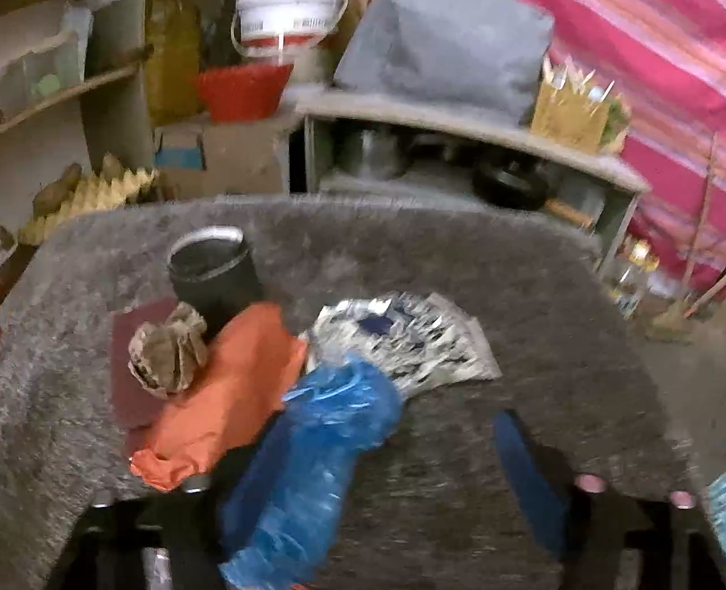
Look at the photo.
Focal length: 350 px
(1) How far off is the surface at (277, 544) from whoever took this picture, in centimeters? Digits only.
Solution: 9.1
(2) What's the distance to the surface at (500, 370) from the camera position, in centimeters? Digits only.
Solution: 23.6
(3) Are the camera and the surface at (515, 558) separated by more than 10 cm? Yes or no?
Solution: Yes
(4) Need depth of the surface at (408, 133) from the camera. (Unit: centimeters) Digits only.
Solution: 79.2
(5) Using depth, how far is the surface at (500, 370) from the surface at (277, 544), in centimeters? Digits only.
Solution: 19.6
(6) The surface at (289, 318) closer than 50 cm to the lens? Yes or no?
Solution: Yes
